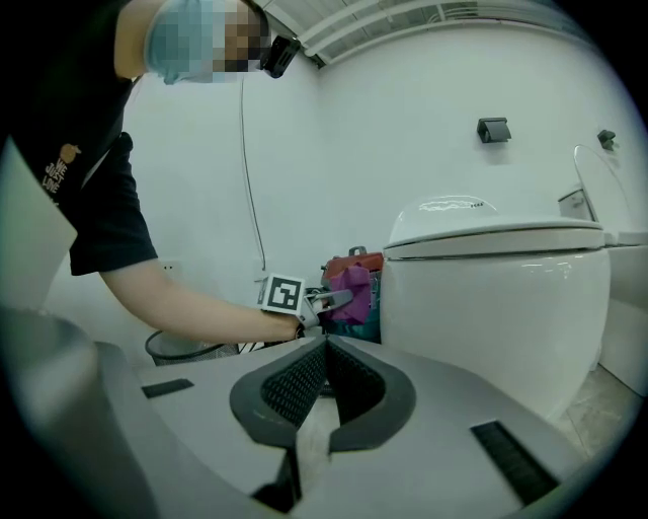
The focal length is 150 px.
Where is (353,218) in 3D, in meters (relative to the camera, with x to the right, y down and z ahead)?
(0.189, -0.270, 1.009)

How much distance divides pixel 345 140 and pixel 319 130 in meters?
0.245

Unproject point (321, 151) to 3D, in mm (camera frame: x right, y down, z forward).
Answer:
(-34, -818, 1034)

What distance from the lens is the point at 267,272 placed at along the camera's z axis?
0.646 m

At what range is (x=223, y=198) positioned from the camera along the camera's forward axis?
0.505 meters

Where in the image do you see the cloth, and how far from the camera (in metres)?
(355, 289), 0.341 metres

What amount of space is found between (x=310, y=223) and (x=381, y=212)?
44.5 cm

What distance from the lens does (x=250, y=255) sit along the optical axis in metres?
0.590

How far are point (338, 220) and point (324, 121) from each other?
95.2 centimetres

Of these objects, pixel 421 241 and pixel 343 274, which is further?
pixel 343 274

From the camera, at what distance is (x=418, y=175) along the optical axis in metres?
0.755

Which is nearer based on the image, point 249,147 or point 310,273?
point 249,147

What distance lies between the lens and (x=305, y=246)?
33.11 inches

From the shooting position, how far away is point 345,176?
1024mm

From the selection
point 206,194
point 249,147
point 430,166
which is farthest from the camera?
point 430,166

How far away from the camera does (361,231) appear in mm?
984

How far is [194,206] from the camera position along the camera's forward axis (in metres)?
0.423

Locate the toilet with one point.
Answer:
(496, 293)

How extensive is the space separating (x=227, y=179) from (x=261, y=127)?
399 mm
